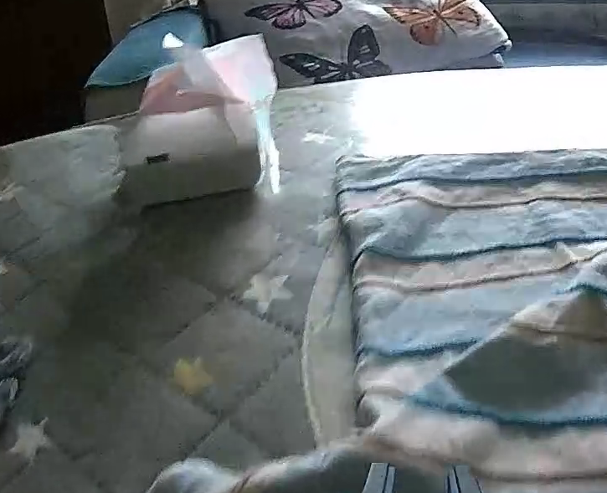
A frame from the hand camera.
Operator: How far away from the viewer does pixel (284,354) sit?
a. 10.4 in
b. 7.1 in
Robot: a
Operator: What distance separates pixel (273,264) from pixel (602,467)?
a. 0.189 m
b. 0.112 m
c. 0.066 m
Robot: a
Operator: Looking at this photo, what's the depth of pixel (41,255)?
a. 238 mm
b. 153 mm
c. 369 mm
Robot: c
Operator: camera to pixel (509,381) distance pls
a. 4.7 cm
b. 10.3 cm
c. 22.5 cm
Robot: c
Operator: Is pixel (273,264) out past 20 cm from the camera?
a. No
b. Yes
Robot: b
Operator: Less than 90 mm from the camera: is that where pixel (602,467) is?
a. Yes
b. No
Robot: b
